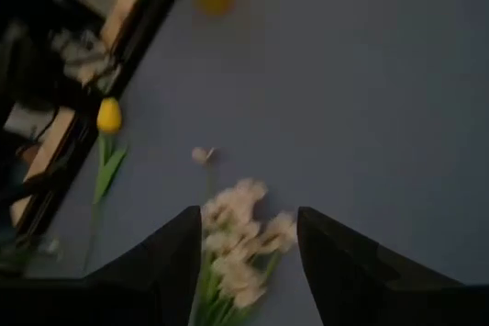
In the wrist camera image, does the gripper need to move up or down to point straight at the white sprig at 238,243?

Down.

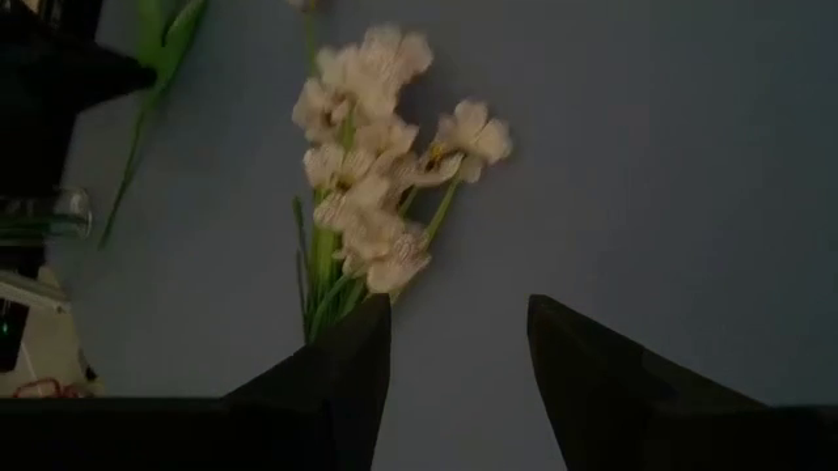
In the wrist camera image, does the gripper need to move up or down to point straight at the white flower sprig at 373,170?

Up.

